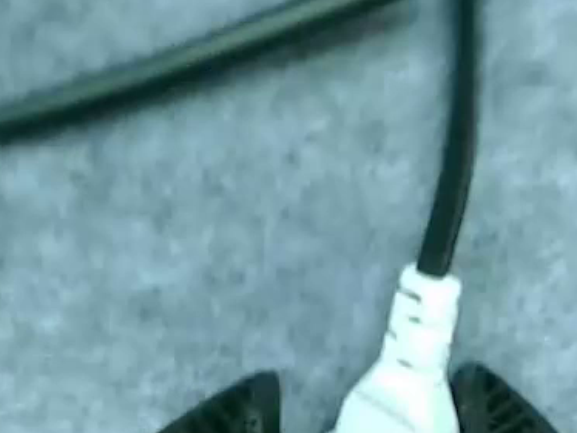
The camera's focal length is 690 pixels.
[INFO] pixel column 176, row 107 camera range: 14.2 centimetres.
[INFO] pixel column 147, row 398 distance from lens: 16.3 centimetres.
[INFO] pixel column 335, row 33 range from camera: 13.4 centimetres.
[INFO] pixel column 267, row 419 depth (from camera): 12.3 centimetres.
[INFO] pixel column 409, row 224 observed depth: 14.3 centimetres.
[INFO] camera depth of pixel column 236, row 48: 13.3 centimetres.
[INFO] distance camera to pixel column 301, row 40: 13.5 centimetres.
